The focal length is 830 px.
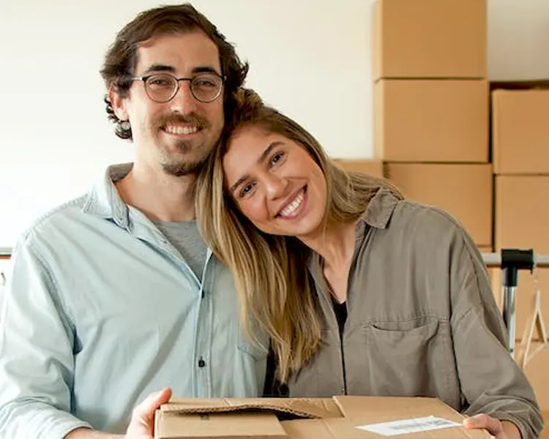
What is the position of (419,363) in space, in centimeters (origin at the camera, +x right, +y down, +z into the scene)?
(27, 27, 157)

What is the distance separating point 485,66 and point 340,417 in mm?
2759

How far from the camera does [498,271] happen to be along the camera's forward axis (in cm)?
331

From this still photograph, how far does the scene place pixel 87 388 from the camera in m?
1.57

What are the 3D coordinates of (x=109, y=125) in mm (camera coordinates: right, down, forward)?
(-787, -449, 3971)

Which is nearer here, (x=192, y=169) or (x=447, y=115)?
(x=192, y=169)

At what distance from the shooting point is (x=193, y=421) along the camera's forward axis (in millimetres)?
1068

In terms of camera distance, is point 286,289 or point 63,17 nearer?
point 286,289

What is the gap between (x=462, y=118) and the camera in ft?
11.9

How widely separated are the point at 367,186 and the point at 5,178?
262 cm

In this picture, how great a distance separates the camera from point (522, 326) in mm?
3516

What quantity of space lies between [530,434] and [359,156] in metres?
2.67

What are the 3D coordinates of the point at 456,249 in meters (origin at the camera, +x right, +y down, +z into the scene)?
(0.34, 0.06, 1.56)

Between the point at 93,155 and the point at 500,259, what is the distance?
2.56 meters

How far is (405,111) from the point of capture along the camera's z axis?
3.63 metres

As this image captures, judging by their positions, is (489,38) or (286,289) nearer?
(286,289)

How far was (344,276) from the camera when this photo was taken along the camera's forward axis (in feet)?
5.46

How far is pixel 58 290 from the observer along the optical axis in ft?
5.16

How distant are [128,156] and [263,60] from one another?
0.80 meters

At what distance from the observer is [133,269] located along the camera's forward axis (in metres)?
1.61

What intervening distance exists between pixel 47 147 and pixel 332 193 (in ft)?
8.48
